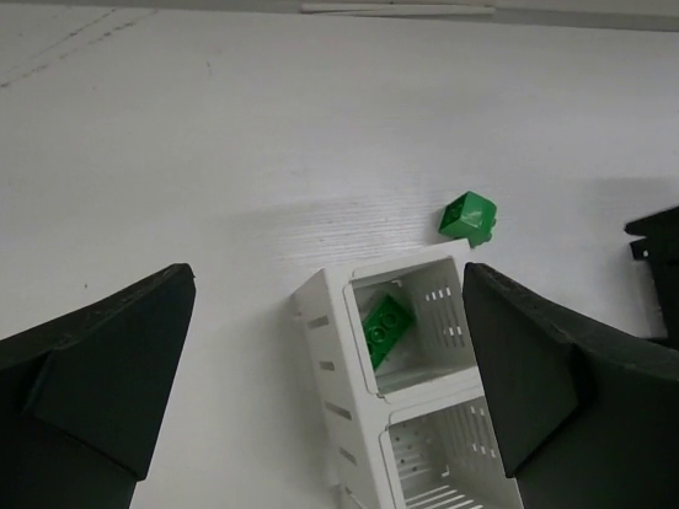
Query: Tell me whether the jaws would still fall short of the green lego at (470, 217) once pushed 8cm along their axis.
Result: yes
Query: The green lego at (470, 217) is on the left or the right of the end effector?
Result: right
